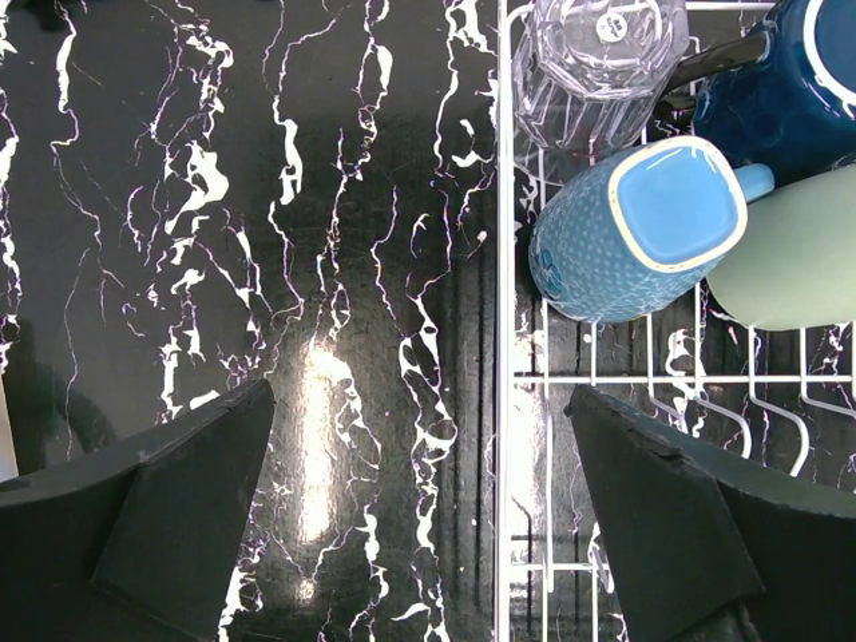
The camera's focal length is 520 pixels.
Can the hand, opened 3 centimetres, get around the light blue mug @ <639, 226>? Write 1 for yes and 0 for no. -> 0
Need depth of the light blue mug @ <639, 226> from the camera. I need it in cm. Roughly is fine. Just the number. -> 20
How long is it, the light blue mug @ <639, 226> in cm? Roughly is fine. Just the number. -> 11
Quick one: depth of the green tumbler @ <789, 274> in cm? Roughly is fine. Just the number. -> 24
